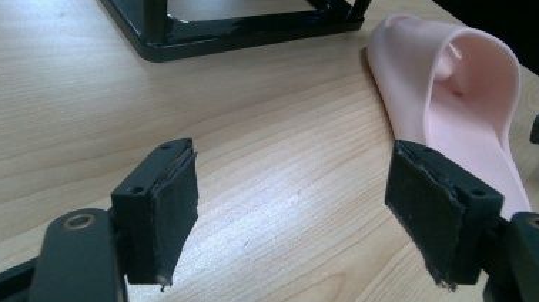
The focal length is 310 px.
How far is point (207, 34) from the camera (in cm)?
24.7
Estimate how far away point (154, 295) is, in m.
0.136
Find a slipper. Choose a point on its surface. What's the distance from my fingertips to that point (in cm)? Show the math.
Where the fingertips would meet: pixel (286, 154), depth ≈ 10.8 cm
Slipper: pixel (464, 101), depth ≈ 28.3 cm
Ahead = object depth - fingertip depth = 28.3 - 10.8 = 17.5 cm
Right of the fingertips ≈ 17.2 cm
Down from the fingertips ≈ -5.7 cm
Distance = sqrt(ahead^2 + right^2 + down^2) = sqrt(17.5^2 + 17.2^2 + (-5.7)^2) = 25.2 cm
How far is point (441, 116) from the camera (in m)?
0.274
